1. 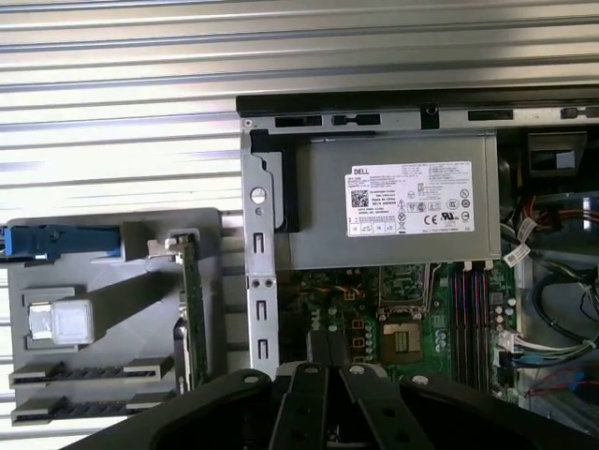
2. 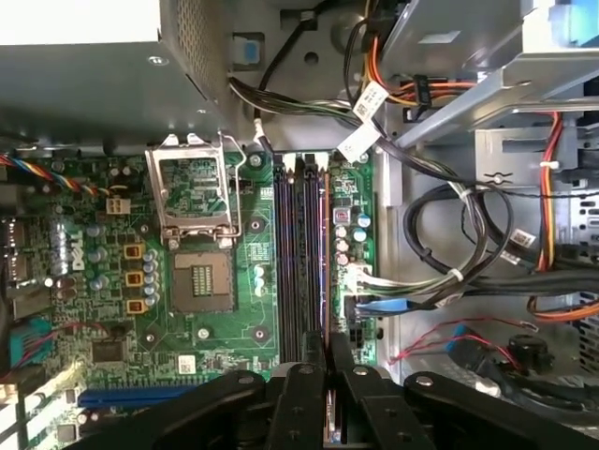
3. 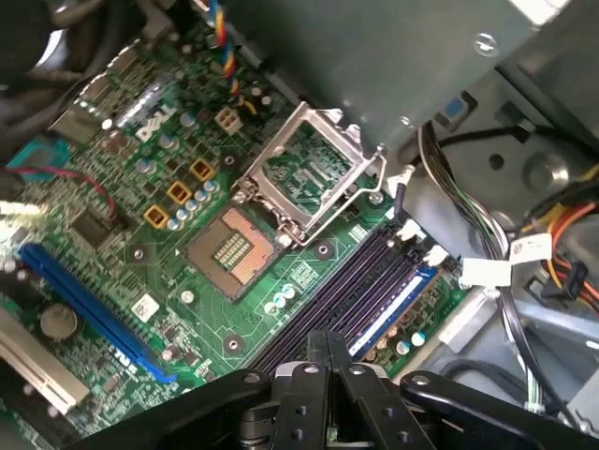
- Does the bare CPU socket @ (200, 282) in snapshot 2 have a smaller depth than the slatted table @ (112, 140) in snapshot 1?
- yes
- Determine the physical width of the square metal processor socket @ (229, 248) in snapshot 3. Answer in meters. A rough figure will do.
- 0.04 m
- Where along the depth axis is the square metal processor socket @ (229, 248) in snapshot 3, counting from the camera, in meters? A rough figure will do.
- 0.21 m
